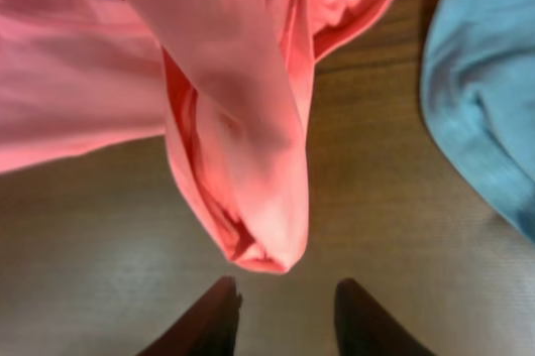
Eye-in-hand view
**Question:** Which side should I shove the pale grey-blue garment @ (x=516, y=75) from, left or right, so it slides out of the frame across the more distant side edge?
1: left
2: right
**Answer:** 2

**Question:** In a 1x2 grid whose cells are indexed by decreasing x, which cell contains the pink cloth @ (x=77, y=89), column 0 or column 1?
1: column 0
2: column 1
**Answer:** 2

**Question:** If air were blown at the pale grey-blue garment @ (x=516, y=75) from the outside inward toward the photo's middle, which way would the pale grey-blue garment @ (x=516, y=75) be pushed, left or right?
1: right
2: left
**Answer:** 2

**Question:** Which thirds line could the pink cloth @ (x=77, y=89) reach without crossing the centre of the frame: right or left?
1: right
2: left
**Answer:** 2

